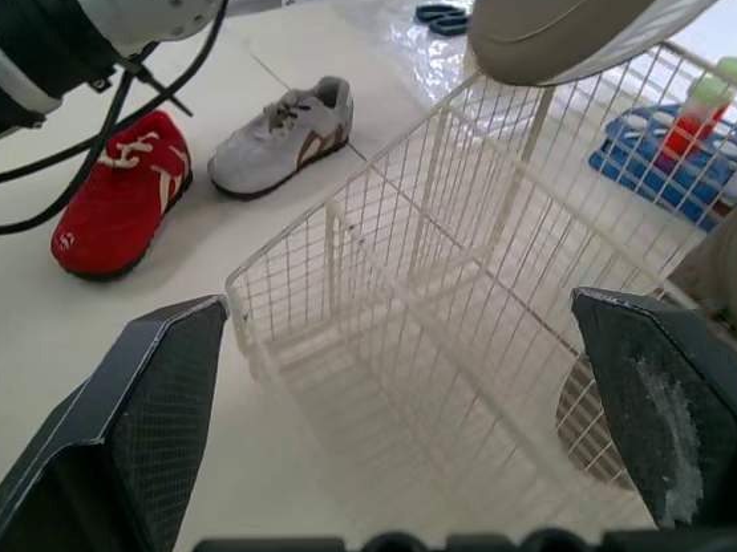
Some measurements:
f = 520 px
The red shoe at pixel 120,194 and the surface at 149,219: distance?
29 millimetres.

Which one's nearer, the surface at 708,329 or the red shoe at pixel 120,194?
The surface at 708,329.

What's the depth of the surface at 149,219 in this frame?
409 millimetres.

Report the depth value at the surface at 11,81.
238 millimetres.

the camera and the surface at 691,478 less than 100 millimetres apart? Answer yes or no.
Yes.

